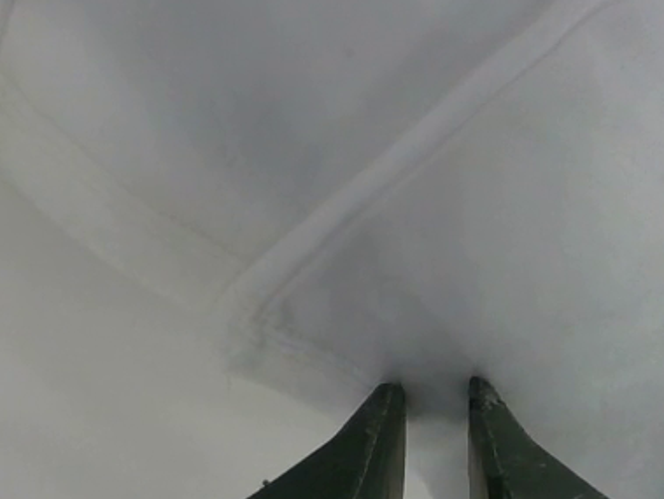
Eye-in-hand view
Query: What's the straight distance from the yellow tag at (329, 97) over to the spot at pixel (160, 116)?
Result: I don't see any yellow tag in this image.
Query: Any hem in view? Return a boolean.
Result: true
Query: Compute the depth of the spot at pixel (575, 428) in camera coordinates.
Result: That's 5.4 in.
